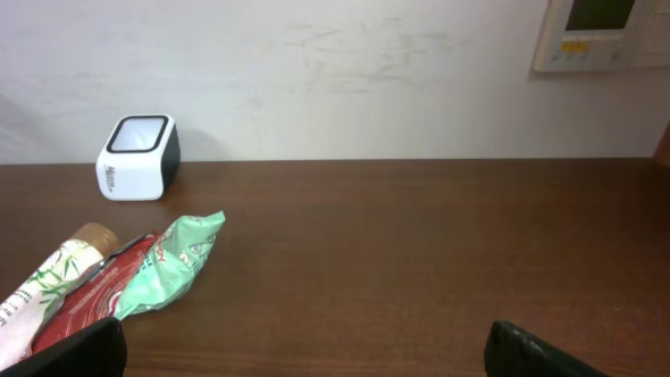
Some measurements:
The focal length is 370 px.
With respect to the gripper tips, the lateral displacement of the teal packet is 116 millimetres to the left.
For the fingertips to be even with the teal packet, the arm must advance 210 millimetres.
